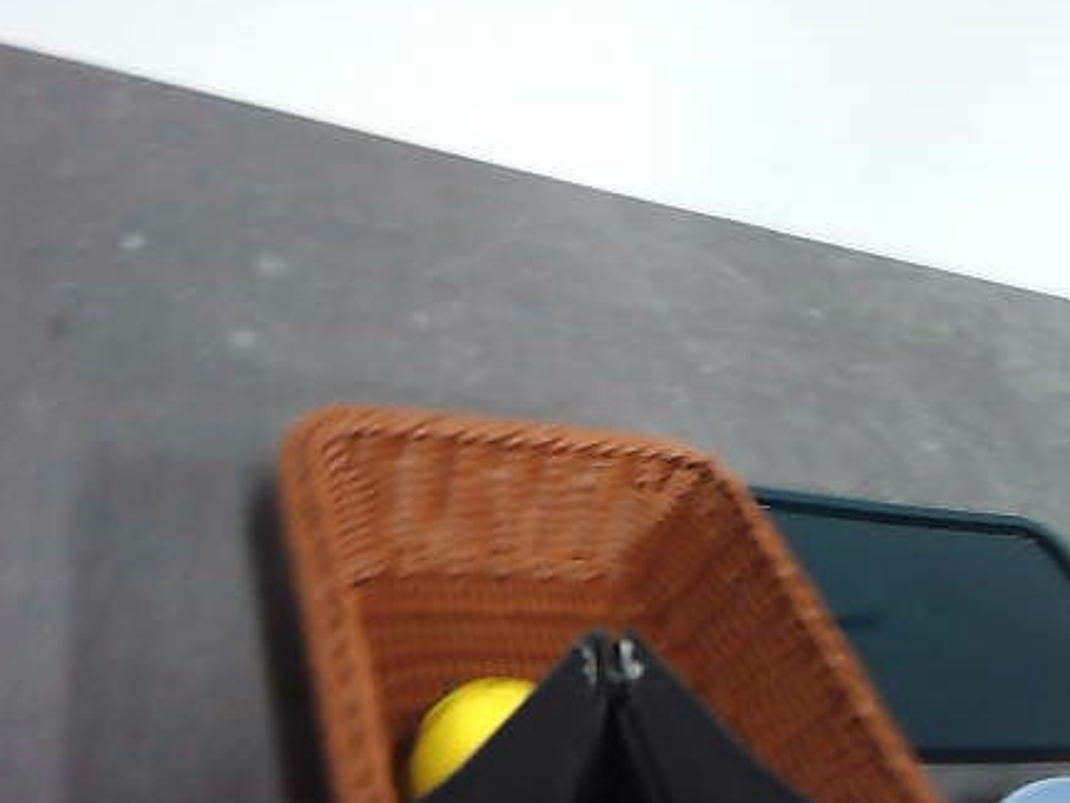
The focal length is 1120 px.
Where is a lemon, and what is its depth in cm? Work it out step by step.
Position in the image: (461, 719)
Opposite edges: (406, 776), (506, 676)
Size in pixels = sqrt((506 - 406)**2 + (776 - 676)**2) = 141 px
Physical size ~ 4.1 cm
Depth = focal length * physical size / size in pixels = 1120 * 4.1 / 141 = 32.6 cm
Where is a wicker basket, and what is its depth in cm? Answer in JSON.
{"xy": [461, 546], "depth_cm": 44.7}
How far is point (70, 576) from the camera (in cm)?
38.7
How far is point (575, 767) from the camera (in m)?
0.099
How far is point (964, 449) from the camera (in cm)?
73.6
